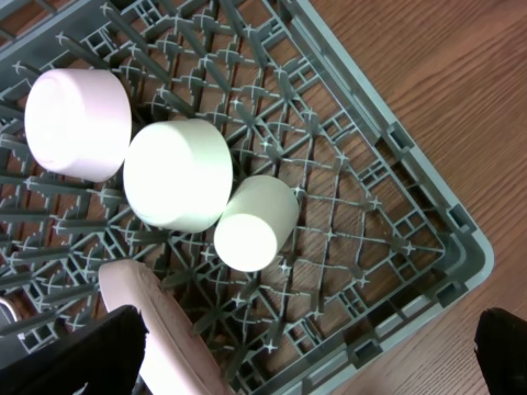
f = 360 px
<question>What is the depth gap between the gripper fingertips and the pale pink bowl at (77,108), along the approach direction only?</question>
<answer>approximately 10.0 inches</answer>
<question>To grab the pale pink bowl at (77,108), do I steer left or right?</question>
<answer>left</answer>
